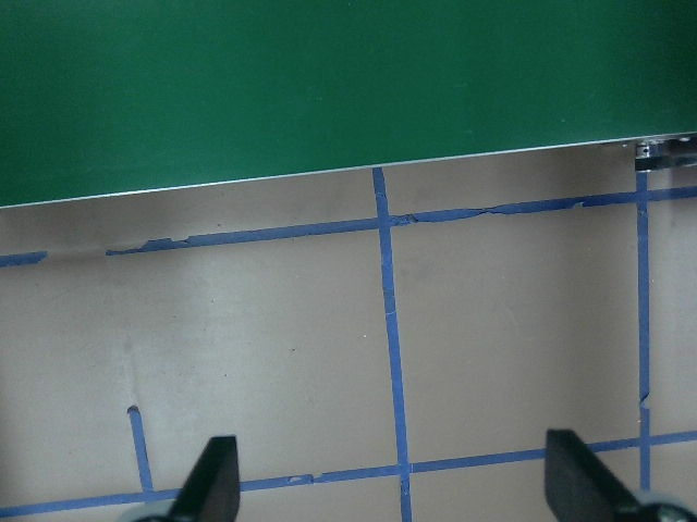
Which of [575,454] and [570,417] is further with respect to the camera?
[570,417]

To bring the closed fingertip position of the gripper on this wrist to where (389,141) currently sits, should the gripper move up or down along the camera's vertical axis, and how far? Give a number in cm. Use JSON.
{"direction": "up", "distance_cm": 14.6}

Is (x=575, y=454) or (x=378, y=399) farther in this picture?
(x=378, y=399)

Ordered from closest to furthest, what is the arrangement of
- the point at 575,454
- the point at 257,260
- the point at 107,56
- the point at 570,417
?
1. the point at 575,454
2. the point at 107,56
3. the point at 257,260
4. the point at 570,417

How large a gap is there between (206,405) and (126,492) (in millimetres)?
118

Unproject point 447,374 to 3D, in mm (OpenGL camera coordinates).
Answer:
(91, -108, -481)

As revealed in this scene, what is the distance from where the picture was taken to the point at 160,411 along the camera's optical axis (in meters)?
0.476

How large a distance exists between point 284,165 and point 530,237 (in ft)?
0.779

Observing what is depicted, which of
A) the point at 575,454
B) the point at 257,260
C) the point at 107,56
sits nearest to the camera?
the point at 575,454

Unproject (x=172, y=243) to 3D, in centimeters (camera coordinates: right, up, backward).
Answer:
(-16.0, 1.6, -45.4)

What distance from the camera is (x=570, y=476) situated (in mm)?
128

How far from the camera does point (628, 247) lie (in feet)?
1.543

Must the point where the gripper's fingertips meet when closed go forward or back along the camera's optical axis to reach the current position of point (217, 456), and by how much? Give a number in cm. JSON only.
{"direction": "back", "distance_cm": 2.9}

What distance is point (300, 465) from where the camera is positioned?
48.9 centimetres

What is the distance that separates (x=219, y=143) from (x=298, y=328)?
0.185 meters

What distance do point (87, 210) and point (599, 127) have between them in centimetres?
42.8

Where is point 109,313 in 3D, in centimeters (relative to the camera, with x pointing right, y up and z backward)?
(-22.0, -4.8, -46.1)

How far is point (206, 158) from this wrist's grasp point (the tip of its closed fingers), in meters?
0.278

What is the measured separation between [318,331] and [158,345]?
0.485ft

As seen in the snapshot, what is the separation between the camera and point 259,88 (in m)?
0.369

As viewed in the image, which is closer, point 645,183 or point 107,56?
point 107,56

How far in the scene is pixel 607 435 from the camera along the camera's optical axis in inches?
19.54

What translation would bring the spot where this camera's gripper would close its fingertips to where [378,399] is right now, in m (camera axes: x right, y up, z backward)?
(0.015, -0.075, -0.322)

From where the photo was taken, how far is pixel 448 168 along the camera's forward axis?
454 mm

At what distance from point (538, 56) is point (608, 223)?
0.179m

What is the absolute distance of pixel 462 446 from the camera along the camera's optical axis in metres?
0.492

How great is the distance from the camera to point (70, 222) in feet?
1.469
